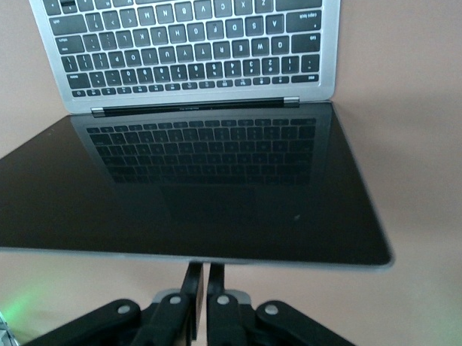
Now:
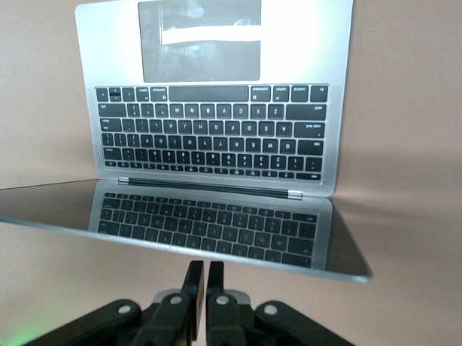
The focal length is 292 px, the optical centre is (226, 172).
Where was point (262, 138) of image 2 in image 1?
[250, 39]
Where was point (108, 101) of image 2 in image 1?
[61, 13]
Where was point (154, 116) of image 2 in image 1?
[121, 27]
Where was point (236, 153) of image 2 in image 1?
[222, 61]
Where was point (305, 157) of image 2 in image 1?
[300, 56]
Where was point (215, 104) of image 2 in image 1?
[192, 1]
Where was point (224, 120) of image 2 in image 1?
[204, 21]
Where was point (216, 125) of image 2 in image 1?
[195, 29]
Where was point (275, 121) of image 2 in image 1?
[263, 15]
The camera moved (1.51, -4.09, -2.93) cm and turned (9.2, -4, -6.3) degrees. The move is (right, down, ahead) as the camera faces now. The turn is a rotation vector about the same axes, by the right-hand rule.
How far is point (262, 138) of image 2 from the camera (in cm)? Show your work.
Same point in image 1: (250, 39)
Lens distortion: small
Without the rotation = (250, 39) rotated by (-9.2, 4, 6.3) degrees = (280, 95)
Shift in y = 95 − 138 = -43 px
Pixels from centre = 95 − 172 = -77 px
Depth = (focal length × move down − pixels from centre × move ahead) / shift = (292 × (-4.09) − (-77) × (-2.93)) / (-43) = (-1194.28 − 225.61) / (-43) = -1419.89 / (-43) = 33.0 cm
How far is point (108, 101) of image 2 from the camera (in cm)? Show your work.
Same point in image 1: (61, 13)
Lens distortion: small
Without the rotation = (61, 13) rotated by (-9.2, 4, 6.3) degrees = (111, 59)
Shift in y = 59 − 101 = -42 px
Pixels from centre = 59 − 172 = -113 px
Depth = (focal length × move down − pixels from centre × move ahead) / shift = (292 × (-4.09) − (-113) × (-2.93)) / (-42) = (-1194.28 − 331.09) / (-42) = -1525.37 / (-42) = 36.3 cm
